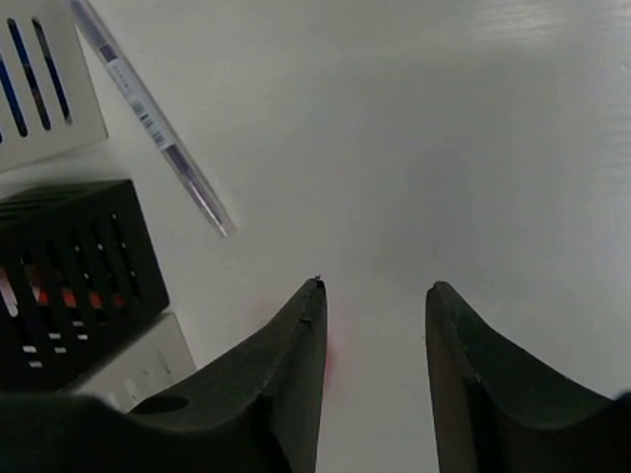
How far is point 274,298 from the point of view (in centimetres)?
31.1

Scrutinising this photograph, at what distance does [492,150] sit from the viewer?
0.237 meters

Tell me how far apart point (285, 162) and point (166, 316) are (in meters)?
0.120

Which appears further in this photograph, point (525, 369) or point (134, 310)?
point (134, 310)

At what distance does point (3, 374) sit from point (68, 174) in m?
0.125

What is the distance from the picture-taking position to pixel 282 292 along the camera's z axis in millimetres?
308

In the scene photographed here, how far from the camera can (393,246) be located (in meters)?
0.273

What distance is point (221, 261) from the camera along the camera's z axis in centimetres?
31.6

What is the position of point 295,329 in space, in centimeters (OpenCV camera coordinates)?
(-0.3, 1.7, 10.9)

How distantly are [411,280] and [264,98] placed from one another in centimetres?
10.9

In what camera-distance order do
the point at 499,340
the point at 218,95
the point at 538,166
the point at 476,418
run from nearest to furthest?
the point at 476,418 < the point at 499,340 < the point at 538,166 < the point at 218,95

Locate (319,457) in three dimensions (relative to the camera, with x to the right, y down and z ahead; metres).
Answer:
(0.003, 0.126, 0.342)

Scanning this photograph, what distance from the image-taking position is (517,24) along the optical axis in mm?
215

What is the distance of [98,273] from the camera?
0.964 feet

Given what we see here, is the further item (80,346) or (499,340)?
(80,346)

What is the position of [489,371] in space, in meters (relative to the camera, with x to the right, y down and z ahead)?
(0.026, 0.020, 0.085)

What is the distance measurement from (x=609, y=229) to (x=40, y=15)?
273mm

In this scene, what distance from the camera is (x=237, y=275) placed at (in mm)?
315

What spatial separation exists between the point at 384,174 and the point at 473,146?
4.2cm

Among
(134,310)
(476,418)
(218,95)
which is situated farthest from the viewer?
(134,310)

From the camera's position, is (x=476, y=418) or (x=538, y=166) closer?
(x=476, y=418)

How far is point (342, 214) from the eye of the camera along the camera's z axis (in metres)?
0.277

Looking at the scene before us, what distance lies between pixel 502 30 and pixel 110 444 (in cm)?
22.0
